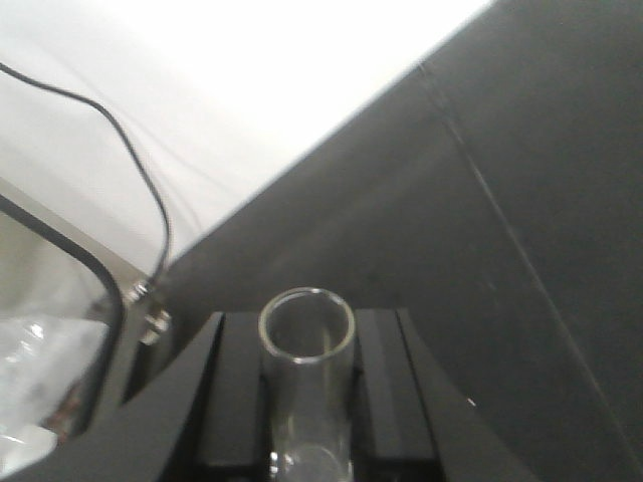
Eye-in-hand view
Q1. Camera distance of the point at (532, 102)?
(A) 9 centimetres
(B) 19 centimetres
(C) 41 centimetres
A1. (C)

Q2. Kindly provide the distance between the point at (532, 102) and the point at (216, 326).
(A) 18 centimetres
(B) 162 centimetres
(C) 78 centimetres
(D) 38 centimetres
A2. (D)

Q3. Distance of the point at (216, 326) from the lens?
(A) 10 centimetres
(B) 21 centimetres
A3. (A)

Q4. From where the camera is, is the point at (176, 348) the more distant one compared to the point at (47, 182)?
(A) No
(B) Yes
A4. (A)

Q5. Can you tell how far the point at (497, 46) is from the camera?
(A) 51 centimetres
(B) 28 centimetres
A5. (A)

